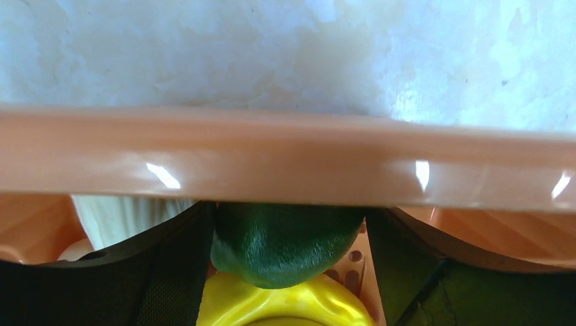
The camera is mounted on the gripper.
[request] By how much, and which way, is the green fruit @ column 280, row 241 off to the side of the gripper?
[reply] left 0.5 centimeters
[request] Range to the green fruit @ column 280, row 241?
[reply] 12.7 centimeters
